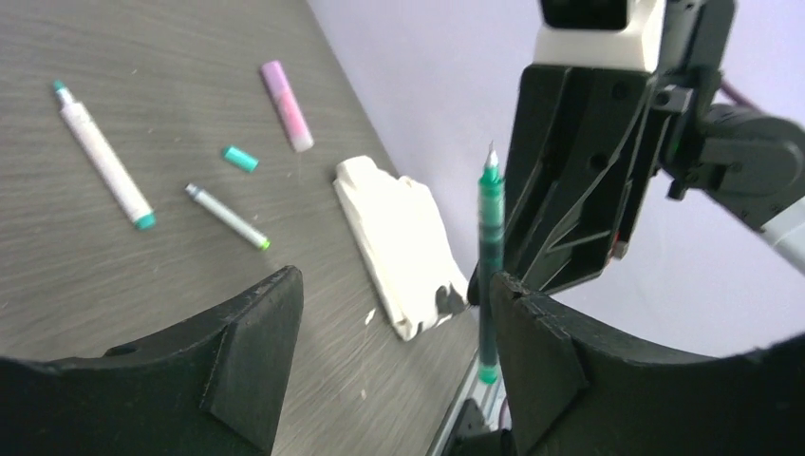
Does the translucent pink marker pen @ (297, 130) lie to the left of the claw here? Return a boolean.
true
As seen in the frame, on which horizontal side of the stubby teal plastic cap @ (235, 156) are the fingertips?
right
